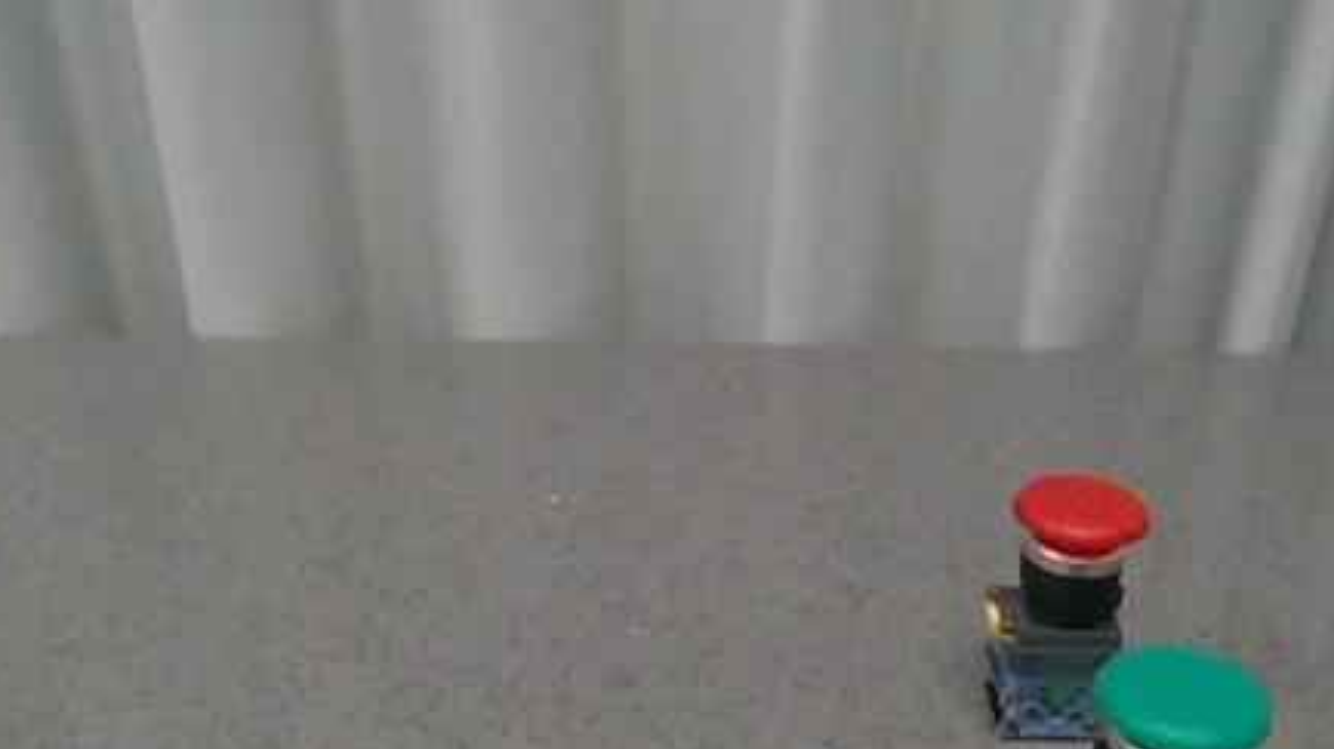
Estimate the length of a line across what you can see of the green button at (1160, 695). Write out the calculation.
Real span: about 3.7 cm
Opposite edges: (1097, 675), (1267, 731)
Span in the image = sqrt((1267 - 1097)^2 + (731 - 675)^2) = 179 px
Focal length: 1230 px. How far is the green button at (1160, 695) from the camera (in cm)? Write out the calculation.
Depth = focal length * real span / span in the image = 1230 * 3.7 / 179 = 25.4 cm
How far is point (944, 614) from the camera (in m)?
0.436
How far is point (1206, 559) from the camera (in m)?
0.474
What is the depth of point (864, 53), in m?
0.609
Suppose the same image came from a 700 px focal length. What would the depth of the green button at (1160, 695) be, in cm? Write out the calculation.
Depth = focal length * real span / span in the image = 700 * 3.7 / 179 = 14.5 cm
